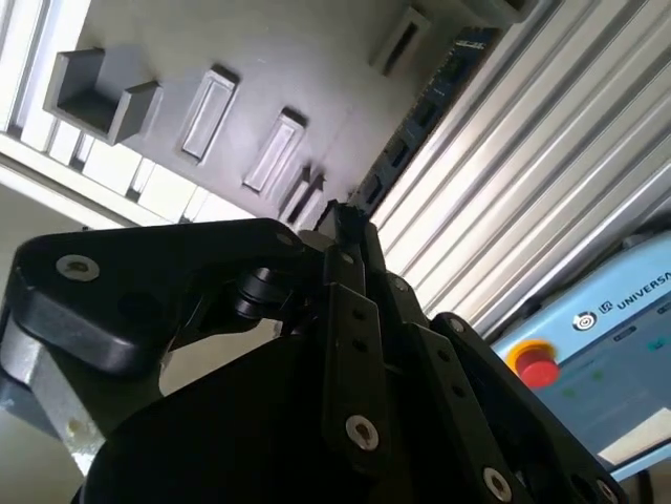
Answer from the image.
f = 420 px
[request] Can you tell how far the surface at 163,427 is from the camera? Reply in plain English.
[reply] 5.8cm, roughly.
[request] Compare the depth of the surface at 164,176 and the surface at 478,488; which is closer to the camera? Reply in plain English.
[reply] Looks like the surface at 478,488.
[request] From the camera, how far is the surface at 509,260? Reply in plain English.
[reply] Close to 32.1cm.
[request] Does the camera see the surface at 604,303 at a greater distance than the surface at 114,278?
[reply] yep
